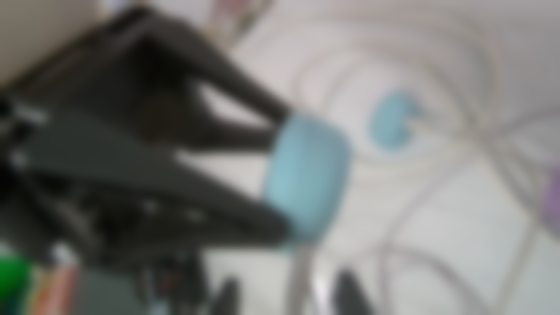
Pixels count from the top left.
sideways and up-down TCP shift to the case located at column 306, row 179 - right by 9 millimetres and up by 30 millimetres
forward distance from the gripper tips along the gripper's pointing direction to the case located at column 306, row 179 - 17 millimetres
